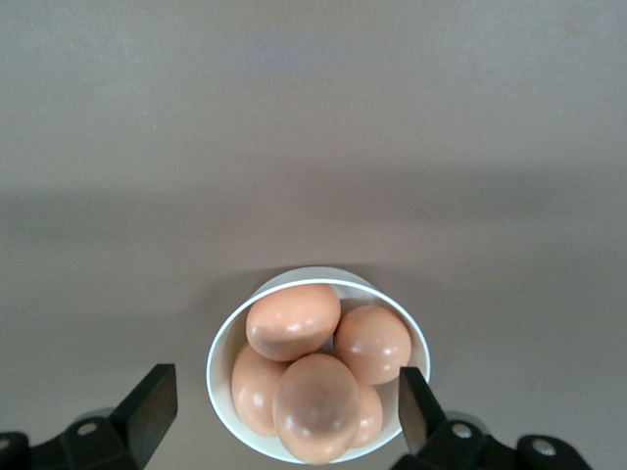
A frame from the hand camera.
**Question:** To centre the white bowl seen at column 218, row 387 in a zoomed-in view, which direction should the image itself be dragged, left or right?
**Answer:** right

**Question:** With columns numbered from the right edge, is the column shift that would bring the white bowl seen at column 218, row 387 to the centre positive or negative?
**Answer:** negative

